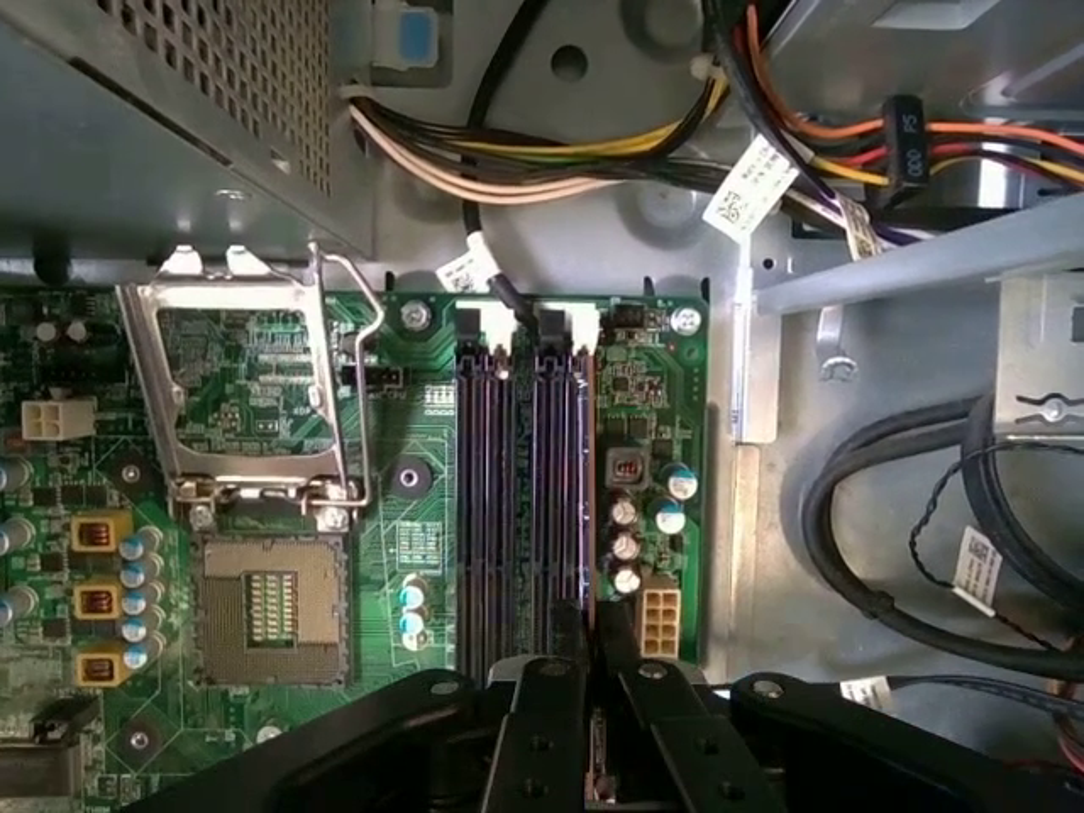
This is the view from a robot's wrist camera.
[request] Tell me the width of the CPU socket at (273, 612) in the real world.
A) 76 millimeters
B) 21 millimeters
C) 145 millimeters
D) 40 millimeters
[reply] D
[request] How far away from the viewer does the CPU socket at (273, 612) sit?
A) 388 millimeters
B) 830 millimeters
C) 85 millimeters
D) 181 millimeters
[reply] D
